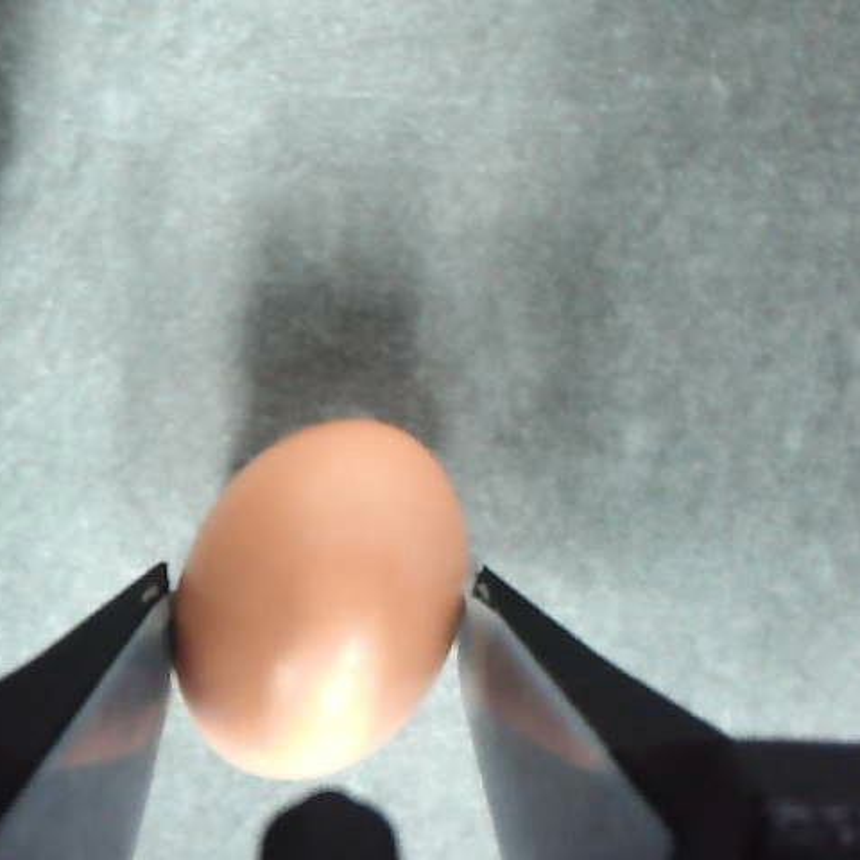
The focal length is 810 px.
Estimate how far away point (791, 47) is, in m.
0.123
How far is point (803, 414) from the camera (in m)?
0.131
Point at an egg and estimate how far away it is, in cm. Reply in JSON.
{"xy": [316, 613], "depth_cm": 10.4}
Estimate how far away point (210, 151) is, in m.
0.139
